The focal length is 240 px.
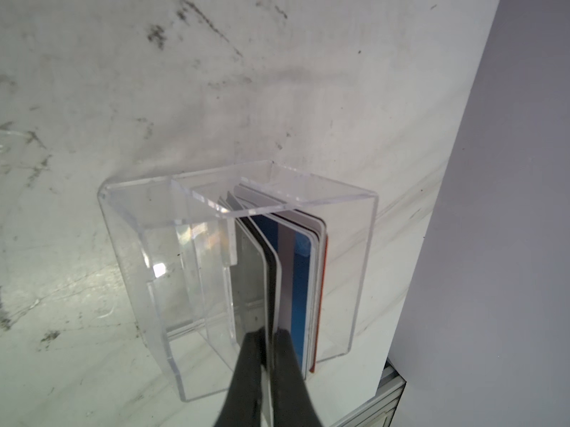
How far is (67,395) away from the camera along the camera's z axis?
5.50 inches

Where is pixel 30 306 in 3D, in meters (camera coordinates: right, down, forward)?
(-0.130, 0.044, 0.111)

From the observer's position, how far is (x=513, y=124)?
0.264 m

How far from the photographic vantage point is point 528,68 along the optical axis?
0.247 m

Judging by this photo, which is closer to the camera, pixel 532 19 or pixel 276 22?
pixel 276 22

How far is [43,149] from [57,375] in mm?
125

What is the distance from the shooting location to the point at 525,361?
0.299 m

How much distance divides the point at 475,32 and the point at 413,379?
464mm

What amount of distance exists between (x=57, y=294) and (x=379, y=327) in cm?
32.7

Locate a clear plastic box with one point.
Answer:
(163, 266)

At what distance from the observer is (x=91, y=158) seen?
10.2 cm

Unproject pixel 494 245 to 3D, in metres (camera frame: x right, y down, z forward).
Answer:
(0.238, 0.034, 0.299)

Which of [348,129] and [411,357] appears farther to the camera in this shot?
[411,357]

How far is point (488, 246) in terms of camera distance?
304 mm

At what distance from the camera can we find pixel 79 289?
0.394 ft

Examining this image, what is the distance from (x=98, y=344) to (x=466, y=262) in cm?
39.1

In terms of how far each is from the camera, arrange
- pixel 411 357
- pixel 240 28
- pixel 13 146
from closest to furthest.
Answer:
pixel 13 146, pixel 240 28, pixel 411 357

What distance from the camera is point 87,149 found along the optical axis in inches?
3.95
